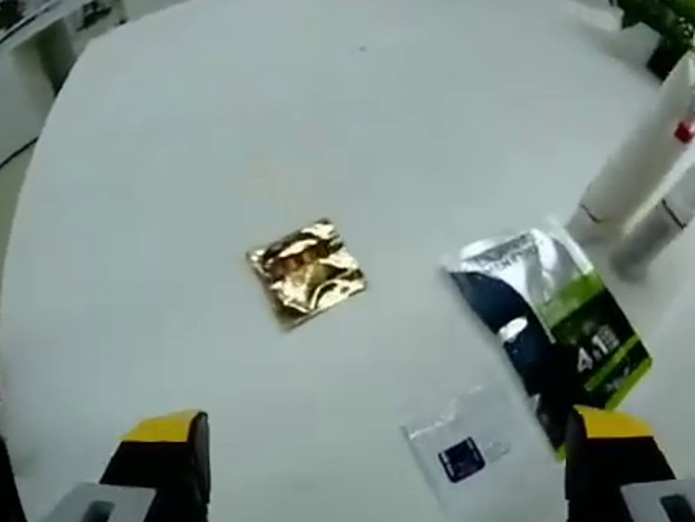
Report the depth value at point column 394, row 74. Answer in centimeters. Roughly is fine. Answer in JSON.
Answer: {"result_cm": 37}
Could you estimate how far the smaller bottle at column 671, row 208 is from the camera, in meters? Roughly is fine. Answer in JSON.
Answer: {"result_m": 0.16}
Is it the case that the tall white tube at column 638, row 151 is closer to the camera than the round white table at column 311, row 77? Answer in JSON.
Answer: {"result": true}
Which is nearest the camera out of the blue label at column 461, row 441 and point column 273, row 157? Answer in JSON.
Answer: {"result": "blue label at column 461, row 441"}
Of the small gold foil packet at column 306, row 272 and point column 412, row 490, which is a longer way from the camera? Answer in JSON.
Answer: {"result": "small gold foil packet at column 306, row 272"}
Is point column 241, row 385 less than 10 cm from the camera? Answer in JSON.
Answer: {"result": false}
